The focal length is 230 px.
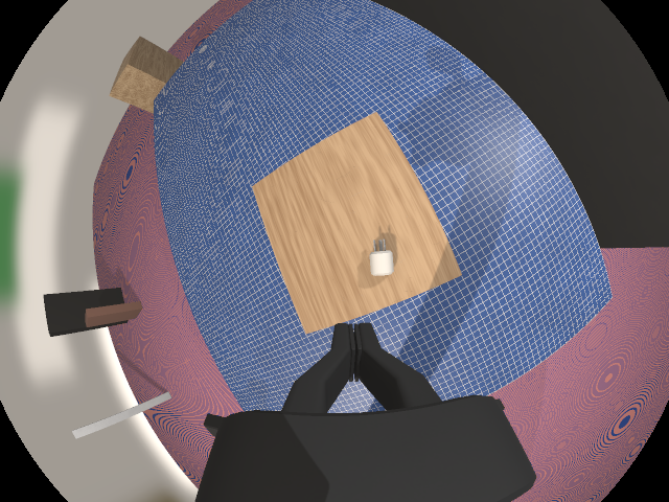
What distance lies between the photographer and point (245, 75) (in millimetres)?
404

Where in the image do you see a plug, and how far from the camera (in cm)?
[381,260], 27.2 cm

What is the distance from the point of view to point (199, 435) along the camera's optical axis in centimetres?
146.6

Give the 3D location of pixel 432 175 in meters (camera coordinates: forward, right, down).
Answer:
(0.280, 0.134, -0.104)

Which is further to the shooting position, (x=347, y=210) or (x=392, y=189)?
(x=347, y=210)

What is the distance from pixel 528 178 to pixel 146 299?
254.7 cm

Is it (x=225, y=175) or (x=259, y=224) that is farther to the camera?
(x=225, y=175)

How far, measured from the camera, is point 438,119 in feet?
0.90

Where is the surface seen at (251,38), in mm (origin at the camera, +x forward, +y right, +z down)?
(411, -234, -600)

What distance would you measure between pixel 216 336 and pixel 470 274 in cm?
48.1

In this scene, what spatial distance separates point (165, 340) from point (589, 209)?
101.91 inches

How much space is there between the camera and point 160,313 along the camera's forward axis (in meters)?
1.52

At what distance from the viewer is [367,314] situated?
311 mm

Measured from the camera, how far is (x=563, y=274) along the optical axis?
0.21 metres

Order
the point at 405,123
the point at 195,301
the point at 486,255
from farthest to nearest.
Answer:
the point at 195,301 > the point at 405,123 > the point at 486,255

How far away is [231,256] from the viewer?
396 millimetres

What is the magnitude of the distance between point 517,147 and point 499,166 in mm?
51

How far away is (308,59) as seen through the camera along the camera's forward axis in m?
0.35
